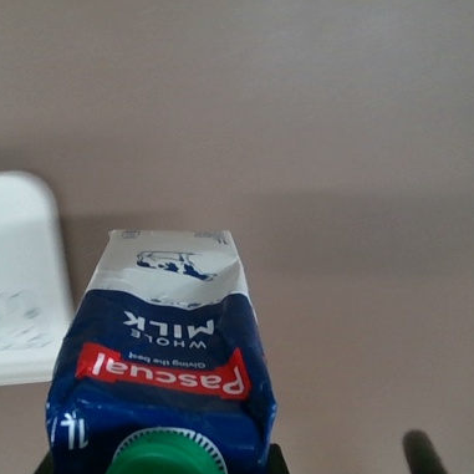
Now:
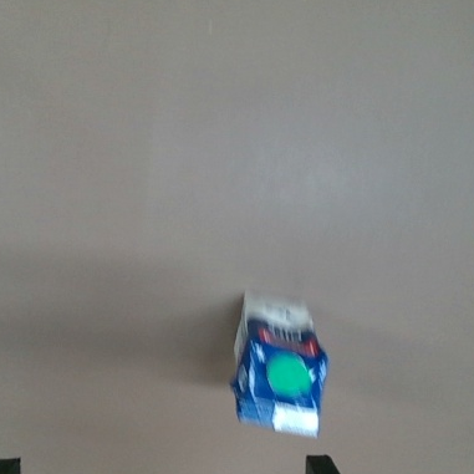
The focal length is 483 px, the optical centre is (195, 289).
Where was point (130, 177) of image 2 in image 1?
[299, 71]
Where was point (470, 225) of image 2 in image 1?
out of view
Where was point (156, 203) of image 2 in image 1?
[337, 102]
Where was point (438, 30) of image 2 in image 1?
out of view
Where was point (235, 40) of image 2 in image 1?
out of view
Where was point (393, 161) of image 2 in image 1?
out of view
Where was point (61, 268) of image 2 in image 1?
[220, 212]
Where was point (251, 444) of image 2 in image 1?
[461, 368]
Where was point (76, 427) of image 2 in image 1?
hidden
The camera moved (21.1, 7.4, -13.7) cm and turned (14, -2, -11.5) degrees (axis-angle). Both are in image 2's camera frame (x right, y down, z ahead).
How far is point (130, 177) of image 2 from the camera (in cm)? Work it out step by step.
Match in image 1: (299, 71)
Lens distortion: small
Corrected for the turn = (299, 71) rotated by (-14, 2, 11.5) degrees = (337, 224)
Disparity in x = 337 − 130 = 207 px
Pixels from centre = 337 − 195 = 142 px
Depth = (focal length × move right − pixels from centre × move ahead) ÷ disparity = (483 × 21.1 − 142 × (-13.7)) ÷ 207 = (10191.3 − (-1945.4)) ÷ 207 = 12136.7 ÷ 207 = 58.6 cm
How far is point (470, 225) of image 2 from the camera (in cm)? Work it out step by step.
Match in image 1: out of view, so can't triangulate
Depth by eye ≈ 57.7 cm
